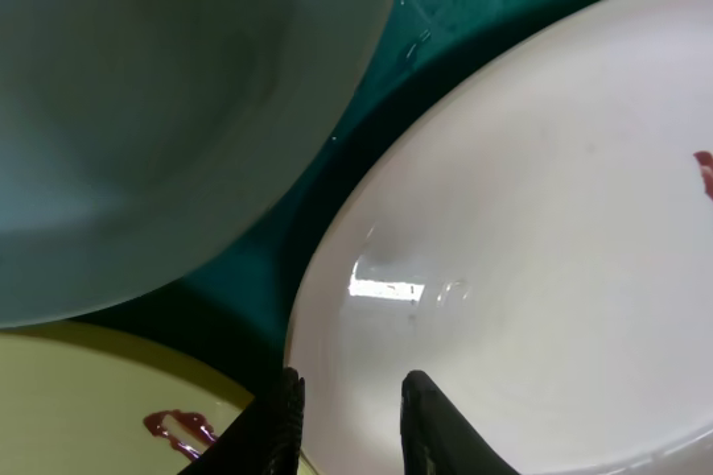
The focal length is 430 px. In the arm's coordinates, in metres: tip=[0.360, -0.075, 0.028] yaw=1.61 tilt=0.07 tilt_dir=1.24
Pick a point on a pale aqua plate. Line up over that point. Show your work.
Pale aqua plate: pixel (128, 132)
Spot straight below the gripper: (344, 320)
Gap right in the picture ≈ -0.048 m
Gap up in the picture ≈ 0.050 m
Picture right, in the arm's axes = (cos(yaw), sin(yaw)) = (cos(1.61), sin(1.61)) = (-0.039, 0.999)
Picture up, in the arm's axes = (-sin(yaw), cos(yaw)) = (-0.999, -0.039)
Move = gap right × picture right + gap up × picture up = -0.048 × (-0.039, 0.999) + 0.050 × (-0.999, -0.039) = (-0.048, -0.050) m
Goal = tip + move = (0.360, -0.075) + (-0.048, -0.050) = (0.312, -0.125) m
Length of the move = √((-0.048)² + (-0.050)²) = 0.069 m
Lined up before the move (within 0.02 m)? 0.069 ≥ 0.02, so no
